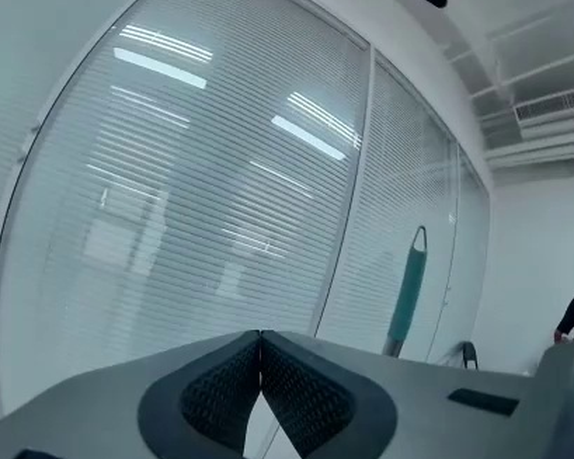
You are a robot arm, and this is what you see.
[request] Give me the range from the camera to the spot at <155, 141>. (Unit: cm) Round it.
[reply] 49 cm.
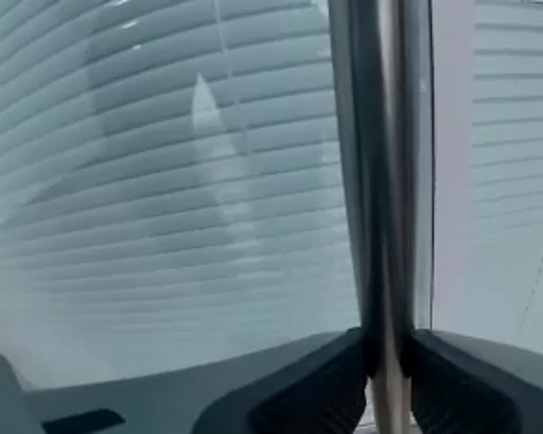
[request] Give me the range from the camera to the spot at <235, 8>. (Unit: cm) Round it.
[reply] 19 cm.
